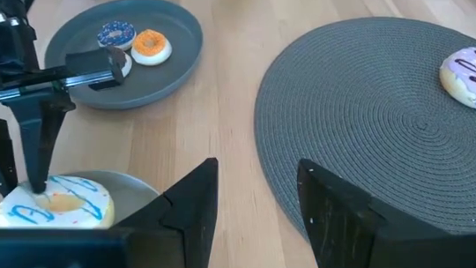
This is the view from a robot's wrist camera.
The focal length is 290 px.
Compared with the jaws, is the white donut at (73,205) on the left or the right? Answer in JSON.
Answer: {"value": "left"}
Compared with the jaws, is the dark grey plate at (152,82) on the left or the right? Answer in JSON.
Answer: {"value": "left"}
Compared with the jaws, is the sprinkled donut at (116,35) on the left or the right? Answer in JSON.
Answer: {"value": "left"}
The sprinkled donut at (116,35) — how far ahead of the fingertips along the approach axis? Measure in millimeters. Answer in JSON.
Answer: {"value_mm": 294}
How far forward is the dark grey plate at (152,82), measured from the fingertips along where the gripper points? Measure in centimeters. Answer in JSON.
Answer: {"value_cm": 24.8}
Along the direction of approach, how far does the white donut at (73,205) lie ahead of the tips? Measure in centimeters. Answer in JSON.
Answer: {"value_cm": 8.3}
